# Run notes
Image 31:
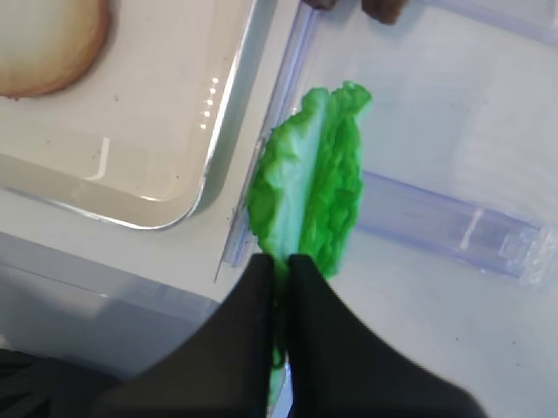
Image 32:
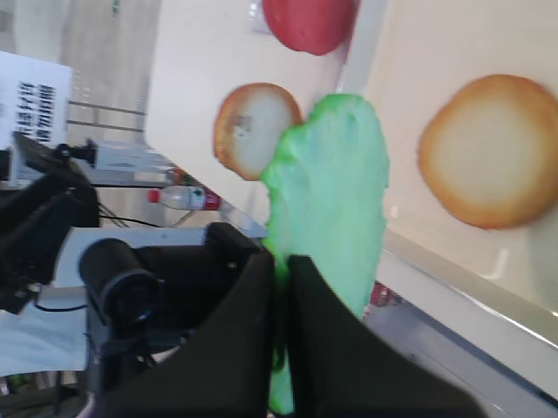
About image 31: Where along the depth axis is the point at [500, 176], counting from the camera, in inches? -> roughly 9.4 inches
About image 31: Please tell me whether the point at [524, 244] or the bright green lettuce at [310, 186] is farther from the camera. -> the point at [524, 244]
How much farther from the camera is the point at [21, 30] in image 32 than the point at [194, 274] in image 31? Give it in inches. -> 128.8 inches
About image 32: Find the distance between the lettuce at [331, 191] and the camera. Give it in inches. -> roughly 5.4 inches
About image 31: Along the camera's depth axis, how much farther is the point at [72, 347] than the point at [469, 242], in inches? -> roughly 10.3 inches
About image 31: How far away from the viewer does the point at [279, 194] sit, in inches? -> roughly 4.9 inches
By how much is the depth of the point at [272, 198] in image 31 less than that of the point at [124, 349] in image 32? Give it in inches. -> 13.0 inches
